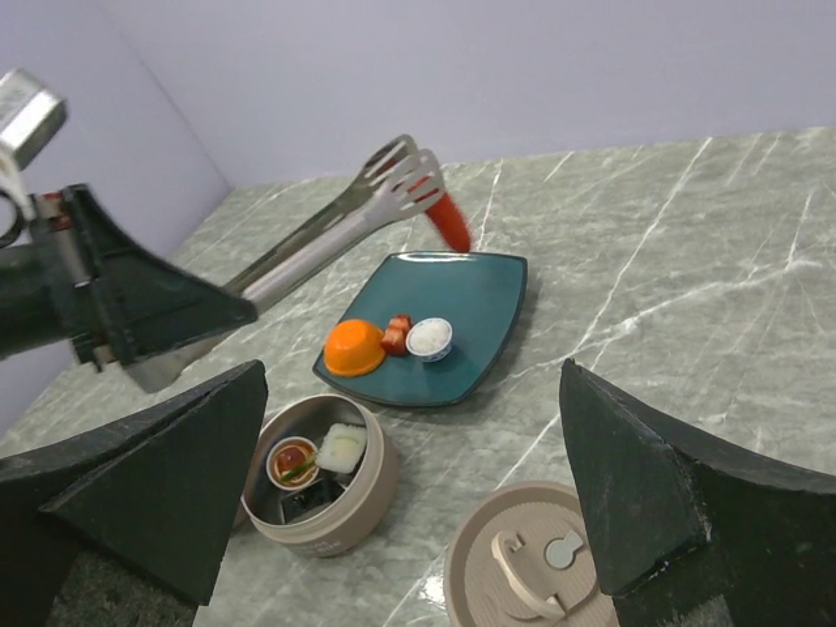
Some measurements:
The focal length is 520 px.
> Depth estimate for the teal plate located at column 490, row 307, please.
47.3 cm.
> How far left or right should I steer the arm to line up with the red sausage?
Right by 2.3 cm.
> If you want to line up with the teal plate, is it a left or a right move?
Right.
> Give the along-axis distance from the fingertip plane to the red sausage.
25.6 cm.
